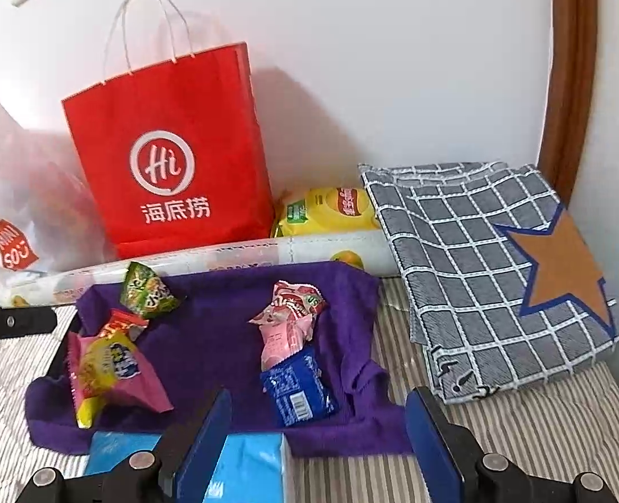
pixel (393, 477) depth from viewpoint (cm): 22.1
measured depth of pixel (366, 219) (cm): 46.3
pixel (470, 214) depth estimate (cm): 40.9
closest between pixel (258, 229) and pixel (198, 160): pixel (198, 160)
pixel (254, 34) z distance from camera (cm): 40.0
pixel (401, 13) distance to camera (cm): 38.5
